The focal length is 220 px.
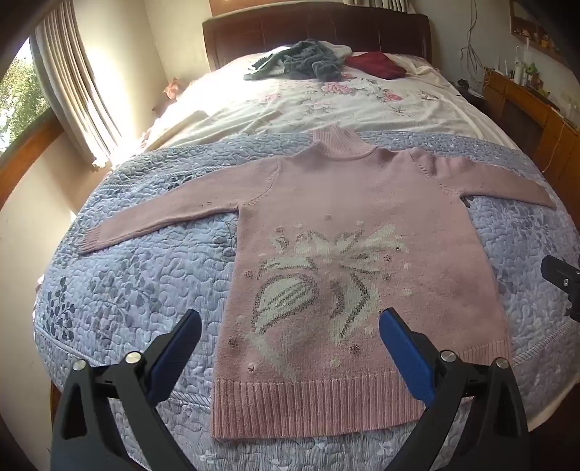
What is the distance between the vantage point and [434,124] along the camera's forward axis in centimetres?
56.4

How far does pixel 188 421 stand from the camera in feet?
0.69

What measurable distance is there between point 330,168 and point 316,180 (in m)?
0.06

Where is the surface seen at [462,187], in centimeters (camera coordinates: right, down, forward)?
(38.5, -13.1, 37.4)

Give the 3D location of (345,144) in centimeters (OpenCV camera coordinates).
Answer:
(14.6, -26.7, 52.9)

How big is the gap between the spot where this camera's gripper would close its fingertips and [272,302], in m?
0.17

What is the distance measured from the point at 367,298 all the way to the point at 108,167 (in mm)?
1427

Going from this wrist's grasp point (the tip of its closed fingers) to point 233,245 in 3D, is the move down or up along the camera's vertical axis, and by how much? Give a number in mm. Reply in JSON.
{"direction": "up", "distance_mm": 36}

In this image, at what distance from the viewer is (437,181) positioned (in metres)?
0.41

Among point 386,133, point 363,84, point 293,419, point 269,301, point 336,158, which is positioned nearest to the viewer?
point 293,419

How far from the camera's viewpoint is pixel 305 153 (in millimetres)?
505

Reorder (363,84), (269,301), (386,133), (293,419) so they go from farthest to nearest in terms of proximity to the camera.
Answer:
(363,84), (386,133), (269,301), (293,419)

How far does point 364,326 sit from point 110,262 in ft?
1.62

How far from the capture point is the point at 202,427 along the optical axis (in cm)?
20.5

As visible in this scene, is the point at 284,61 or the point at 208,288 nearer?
the point at 208,288

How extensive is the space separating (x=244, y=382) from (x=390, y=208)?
1.227ft

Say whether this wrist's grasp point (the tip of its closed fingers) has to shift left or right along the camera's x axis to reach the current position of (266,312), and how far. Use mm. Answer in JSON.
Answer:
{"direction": "left", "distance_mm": 31}

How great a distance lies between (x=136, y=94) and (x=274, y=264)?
188.8 cm

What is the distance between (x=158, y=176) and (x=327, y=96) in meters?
0.71

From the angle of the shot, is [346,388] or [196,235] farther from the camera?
[196,235]

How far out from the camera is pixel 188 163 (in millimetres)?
565

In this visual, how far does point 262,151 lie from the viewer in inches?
21.67

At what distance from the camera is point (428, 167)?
433 millimetres

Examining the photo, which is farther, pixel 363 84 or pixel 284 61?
pixel 284 61

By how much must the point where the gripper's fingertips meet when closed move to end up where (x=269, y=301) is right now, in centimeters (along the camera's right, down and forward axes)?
(-2.8, 3.8, 16.1)

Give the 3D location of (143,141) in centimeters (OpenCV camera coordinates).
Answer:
(-63.7, -45.4, 73.1)

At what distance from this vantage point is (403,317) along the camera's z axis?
260 mm
